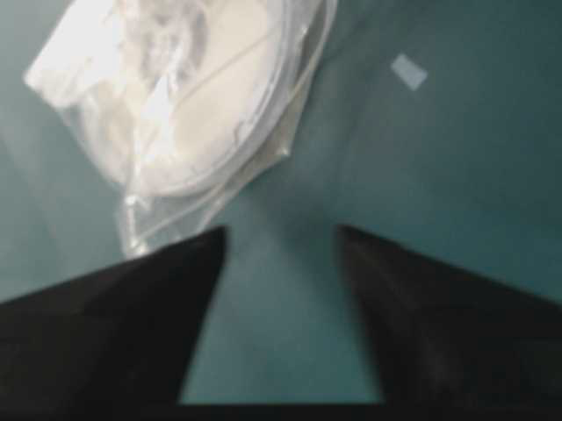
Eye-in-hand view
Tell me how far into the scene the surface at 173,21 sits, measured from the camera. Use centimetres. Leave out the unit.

35.0

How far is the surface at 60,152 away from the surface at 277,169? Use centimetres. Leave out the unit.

19.6

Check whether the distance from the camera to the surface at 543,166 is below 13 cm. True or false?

False

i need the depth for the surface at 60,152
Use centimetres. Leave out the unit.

41.3

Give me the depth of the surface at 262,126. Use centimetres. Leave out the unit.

30.5

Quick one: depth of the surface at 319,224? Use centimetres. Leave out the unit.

28.0

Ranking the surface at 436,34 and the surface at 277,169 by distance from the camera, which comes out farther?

surface at 277,169

